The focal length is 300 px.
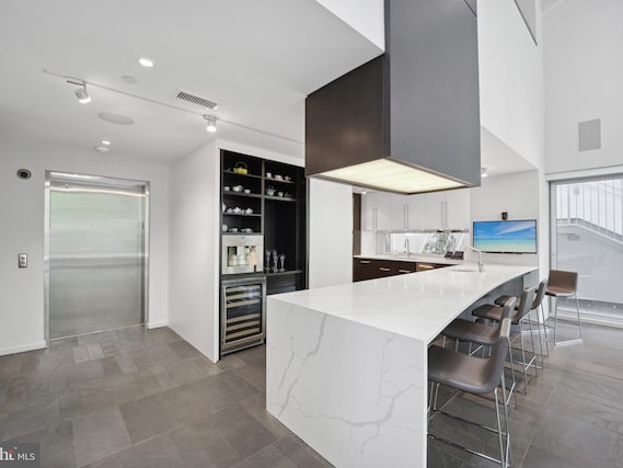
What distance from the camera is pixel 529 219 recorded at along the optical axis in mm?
4200

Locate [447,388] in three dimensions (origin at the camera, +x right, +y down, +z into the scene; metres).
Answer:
(1.16, 1.32, 2.52)

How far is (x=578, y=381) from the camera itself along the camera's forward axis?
2.65 metres

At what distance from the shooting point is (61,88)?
6.89ft

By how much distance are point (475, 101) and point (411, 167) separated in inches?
45.5

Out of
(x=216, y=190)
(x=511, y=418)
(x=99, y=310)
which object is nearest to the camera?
(x=511, y=418)

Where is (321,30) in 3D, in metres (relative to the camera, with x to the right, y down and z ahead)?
(0.05, -1.00, 1.45)

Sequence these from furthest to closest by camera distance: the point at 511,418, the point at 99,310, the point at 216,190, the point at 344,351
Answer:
the point at 99,310, the point at 216,190, the point at 511,418, the point at 344,351

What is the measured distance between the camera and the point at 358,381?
5.06ft

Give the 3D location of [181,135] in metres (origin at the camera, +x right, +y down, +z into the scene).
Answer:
(-1.35, -1.02, 3.09)

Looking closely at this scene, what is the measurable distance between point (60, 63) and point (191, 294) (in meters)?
2.56

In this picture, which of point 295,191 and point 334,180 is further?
point 295,191

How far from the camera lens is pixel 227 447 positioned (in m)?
1.84

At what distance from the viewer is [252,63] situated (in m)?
1.75

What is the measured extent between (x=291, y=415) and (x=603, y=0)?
6.54 meters

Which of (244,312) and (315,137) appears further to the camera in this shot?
(244,312)

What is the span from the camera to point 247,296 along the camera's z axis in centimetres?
349

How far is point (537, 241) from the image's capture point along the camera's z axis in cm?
411

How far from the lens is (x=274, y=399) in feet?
7.04

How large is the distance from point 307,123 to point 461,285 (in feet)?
6.38

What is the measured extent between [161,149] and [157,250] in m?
1.47

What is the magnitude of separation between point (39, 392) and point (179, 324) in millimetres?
1549

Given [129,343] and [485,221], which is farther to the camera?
[485,221]
